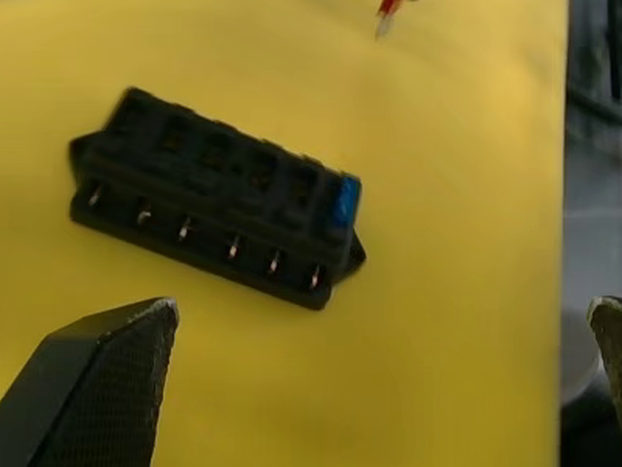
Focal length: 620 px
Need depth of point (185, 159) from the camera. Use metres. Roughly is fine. around 0.20 metres
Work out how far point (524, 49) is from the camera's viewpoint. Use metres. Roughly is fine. around 0.37 metres
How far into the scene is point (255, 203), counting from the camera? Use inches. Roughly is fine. around 8 inches
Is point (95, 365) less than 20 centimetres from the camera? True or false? true
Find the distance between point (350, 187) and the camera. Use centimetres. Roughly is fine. around 21 centimetres
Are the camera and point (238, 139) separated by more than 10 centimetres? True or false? true
